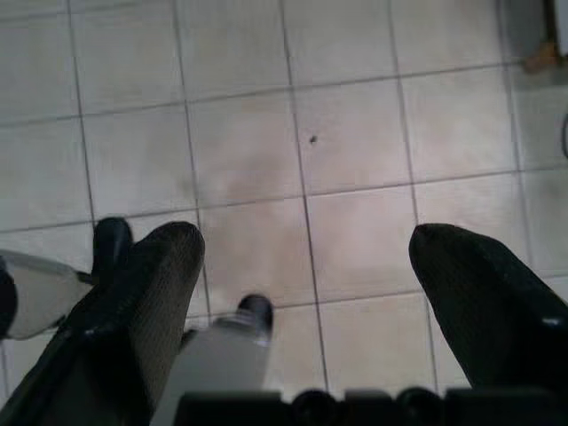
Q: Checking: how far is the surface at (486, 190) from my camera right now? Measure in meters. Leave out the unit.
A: 0.66
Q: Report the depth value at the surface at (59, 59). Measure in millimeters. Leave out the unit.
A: 679
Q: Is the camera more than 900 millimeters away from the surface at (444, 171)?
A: No.
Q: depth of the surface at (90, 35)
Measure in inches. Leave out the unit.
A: 27
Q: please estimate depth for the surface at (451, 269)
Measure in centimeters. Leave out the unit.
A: 8
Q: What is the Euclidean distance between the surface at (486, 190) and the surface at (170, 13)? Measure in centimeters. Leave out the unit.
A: 68
